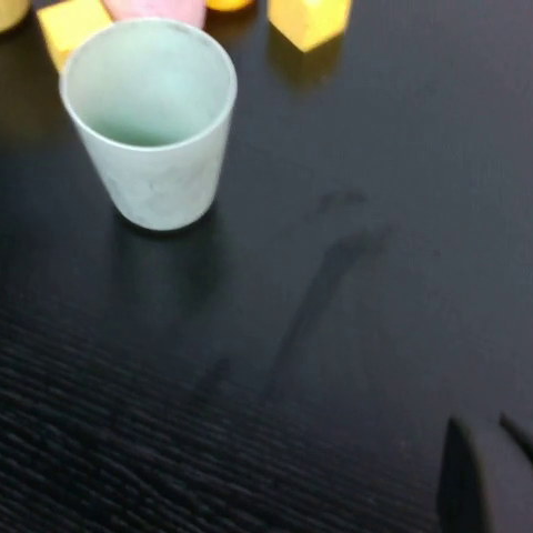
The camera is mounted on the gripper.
Does the green cup @ (151, 116) surpass 5 in in width?
[1] Yes
[2] No
[2] No
What's the depth to the green cup @ (151, 116)?
[1] 14.5 in
[2] 7.0 in
[1] 14.5 in
